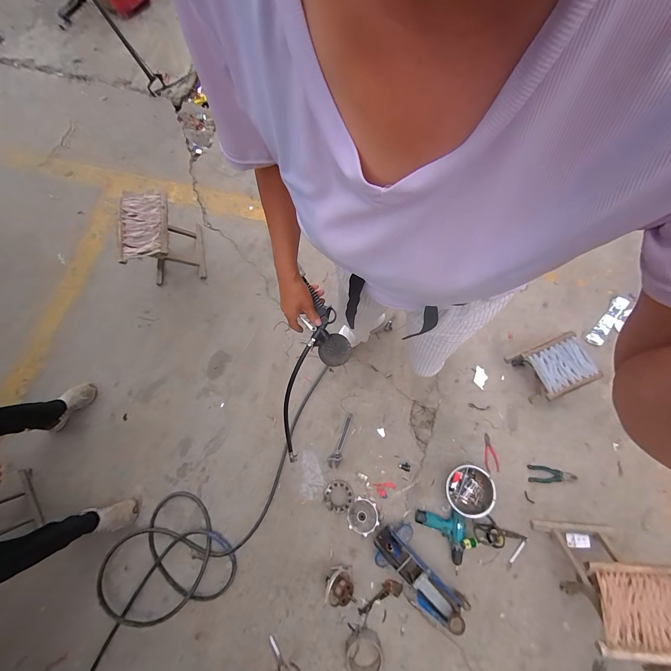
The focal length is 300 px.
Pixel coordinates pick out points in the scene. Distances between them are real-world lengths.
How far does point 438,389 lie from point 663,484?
2.935 feet

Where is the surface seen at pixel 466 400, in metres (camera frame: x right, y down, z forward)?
(0.576, 0.285, 1.300)

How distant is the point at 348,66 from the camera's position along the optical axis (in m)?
0.167

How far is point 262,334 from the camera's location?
142.3cm

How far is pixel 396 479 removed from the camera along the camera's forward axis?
1244 millimetres

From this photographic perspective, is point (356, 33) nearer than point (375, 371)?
Yes

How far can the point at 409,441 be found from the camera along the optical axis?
1289 mm

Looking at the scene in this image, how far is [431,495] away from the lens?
3.996 feet

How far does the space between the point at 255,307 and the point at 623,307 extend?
1.676 metres

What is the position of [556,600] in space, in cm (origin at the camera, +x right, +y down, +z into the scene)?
(83.9, 101.0, 112.3)

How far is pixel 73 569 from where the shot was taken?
1.106 metres

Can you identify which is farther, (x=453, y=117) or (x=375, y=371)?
(x=375, y=371)

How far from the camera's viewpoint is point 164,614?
1.148m

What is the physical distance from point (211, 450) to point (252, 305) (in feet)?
2.265

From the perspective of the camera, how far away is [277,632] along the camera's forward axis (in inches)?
44.76

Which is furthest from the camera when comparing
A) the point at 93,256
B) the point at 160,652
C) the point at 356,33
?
the point at 93,256

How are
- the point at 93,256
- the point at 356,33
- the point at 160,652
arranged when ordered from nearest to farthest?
the point at 356,33
the point at 160,652
the point at 93,256

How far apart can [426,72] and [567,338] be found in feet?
4.521

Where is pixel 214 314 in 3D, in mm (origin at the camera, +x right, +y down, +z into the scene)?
(-598, -103, 1463)

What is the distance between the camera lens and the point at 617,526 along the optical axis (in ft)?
3.740

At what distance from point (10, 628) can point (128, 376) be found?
3.201 feet

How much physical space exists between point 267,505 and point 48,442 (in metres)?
0.960

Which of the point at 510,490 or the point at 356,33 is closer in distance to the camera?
the point at 356,33
